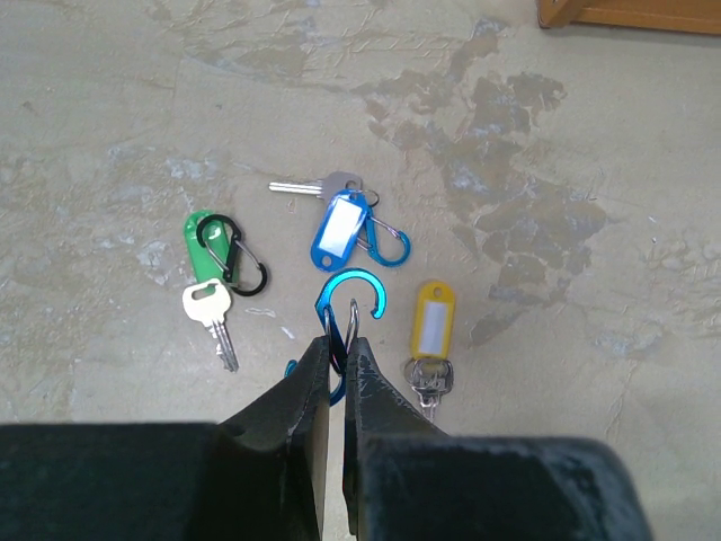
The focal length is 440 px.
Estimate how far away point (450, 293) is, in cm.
25.4
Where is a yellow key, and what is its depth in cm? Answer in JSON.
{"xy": [434, 304], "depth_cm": 25.3}
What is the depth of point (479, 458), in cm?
3.1
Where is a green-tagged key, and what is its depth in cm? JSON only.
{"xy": [206, 269], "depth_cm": 24.3}
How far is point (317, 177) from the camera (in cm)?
25.7
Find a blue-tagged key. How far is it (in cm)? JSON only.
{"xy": [346, 213], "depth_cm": 24.5}
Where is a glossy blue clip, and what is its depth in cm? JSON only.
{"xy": [368, 242], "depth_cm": 25.0}
